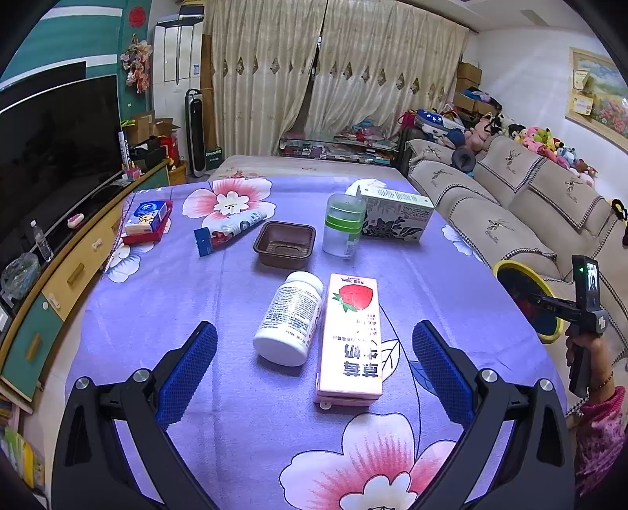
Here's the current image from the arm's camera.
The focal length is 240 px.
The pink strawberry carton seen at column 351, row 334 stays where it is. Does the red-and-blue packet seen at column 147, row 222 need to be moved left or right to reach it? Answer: Right
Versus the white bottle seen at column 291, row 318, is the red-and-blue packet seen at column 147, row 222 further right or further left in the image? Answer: Left
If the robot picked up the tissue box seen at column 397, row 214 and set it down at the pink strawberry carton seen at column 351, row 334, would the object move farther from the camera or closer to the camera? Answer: Closer
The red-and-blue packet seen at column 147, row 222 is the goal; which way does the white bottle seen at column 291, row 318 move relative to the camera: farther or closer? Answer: Farther
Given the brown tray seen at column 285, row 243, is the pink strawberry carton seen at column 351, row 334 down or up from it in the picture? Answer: Down
